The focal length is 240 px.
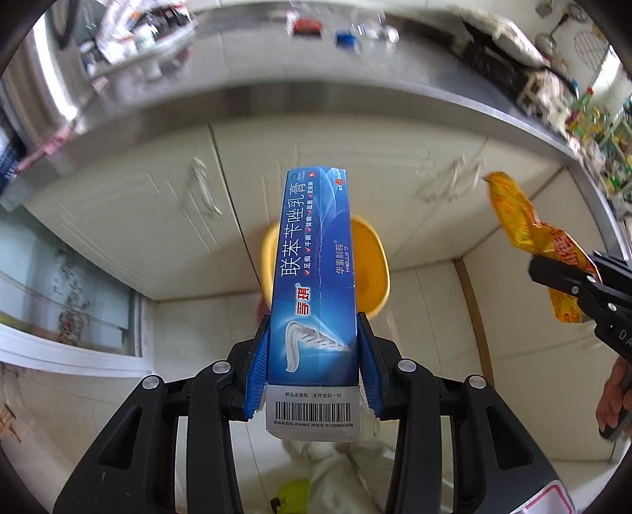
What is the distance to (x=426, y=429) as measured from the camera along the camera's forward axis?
4.7 cm

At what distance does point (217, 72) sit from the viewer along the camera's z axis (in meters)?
0.179

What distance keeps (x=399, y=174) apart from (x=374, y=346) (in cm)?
35.2

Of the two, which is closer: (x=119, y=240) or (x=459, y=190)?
(x=119, y=240)

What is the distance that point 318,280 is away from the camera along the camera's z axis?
0.110 meters

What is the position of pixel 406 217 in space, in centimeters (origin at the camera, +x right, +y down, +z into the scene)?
(20.6, -9.6, 50.9)

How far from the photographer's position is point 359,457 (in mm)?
542

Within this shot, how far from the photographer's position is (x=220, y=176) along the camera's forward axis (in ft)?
1.012

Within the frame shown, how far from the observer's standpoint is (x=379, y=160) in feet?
1.085

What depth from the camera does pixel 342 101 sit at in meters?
0.218

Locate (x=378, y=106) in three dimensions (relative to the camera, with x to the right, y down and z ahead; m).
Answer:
(0.073, -0.173, 0.228)

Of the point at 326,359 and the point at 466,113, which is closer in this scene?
the point at 326,359

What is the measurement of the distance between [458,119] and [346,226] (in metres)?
0.275

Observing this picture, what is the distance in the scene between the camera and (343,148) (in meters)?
0.300

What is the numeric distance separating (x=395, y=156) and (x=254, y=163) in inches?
7.99

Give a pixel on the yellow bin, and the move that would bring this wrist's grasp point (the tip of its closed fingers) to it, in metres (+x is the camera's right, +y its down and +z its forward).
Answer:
[375, 252], offset (0.117, -0.049, 0.321)

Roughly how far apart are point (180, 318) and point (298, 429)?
2.894ft
